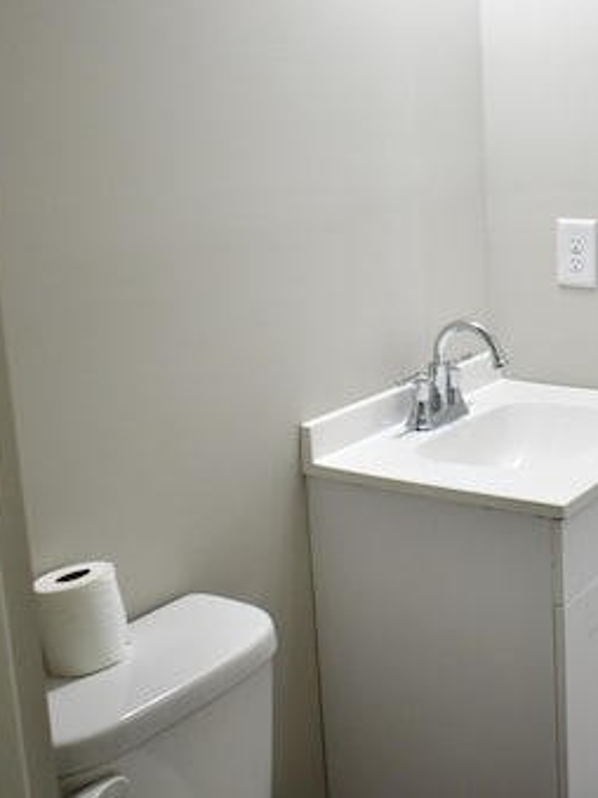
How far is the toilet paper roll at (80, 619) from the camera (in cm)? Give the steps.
Endpoints: (80, 563), (80, 678)
True span ≈ 14.2 cm
Span in the image = 678 - 563 = 115 px
Focal length ≈ 1130 px
Depth = focal length · true span / span in the image = 1130 · 14.2 / 115 = 139.5 cm
